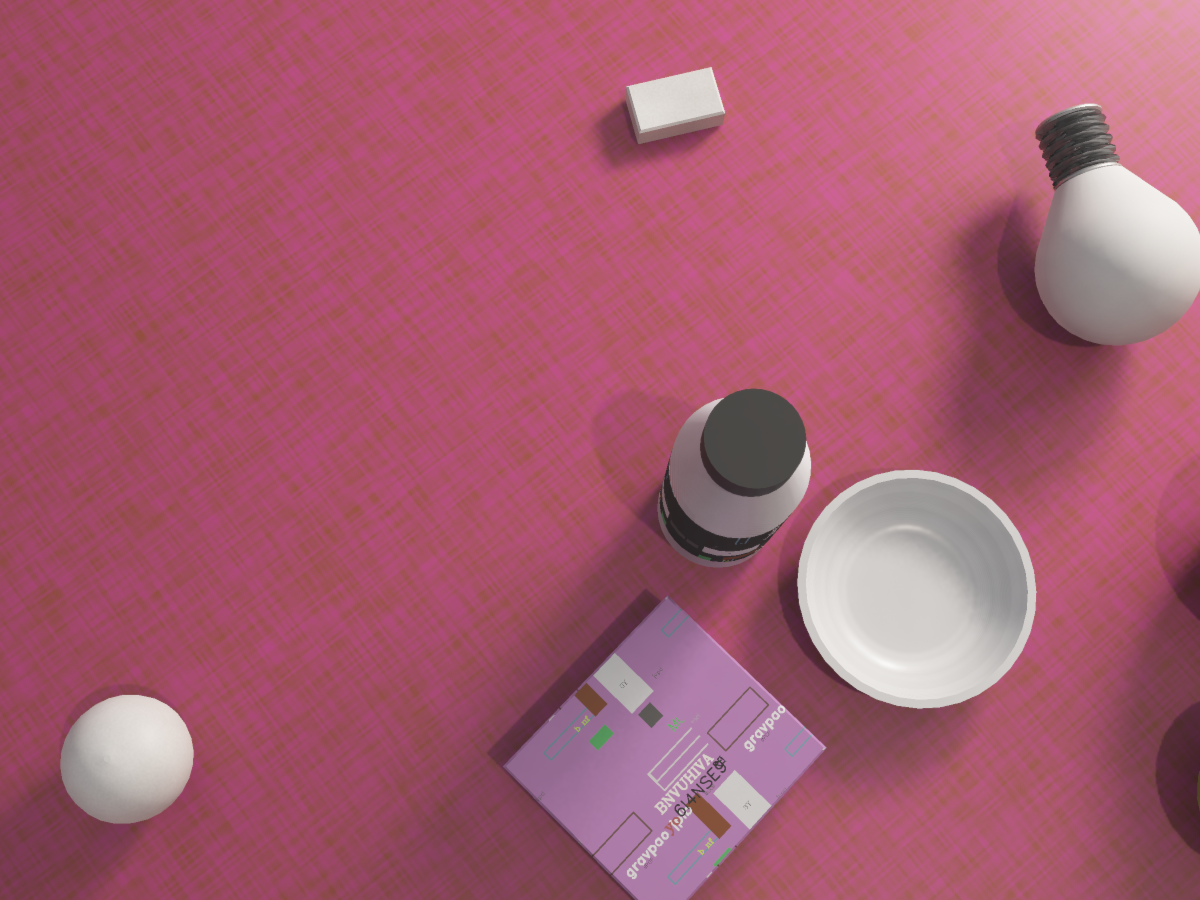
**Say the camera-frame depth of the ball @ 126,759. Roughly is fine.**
45cm

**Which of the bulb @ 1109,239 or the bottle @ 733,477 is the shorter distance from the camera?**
the bottle

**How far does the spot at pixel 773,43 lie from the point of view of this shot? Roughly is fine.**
56cm

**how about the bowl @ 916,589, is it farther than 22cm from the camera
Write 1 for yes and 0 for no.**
1

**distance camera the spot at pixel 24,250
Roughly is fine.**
53cm

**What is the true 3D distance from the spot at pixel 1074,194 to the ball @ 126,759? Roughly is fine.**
38cm

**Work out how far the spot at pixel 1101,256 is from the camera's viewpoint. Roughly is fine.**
48cm

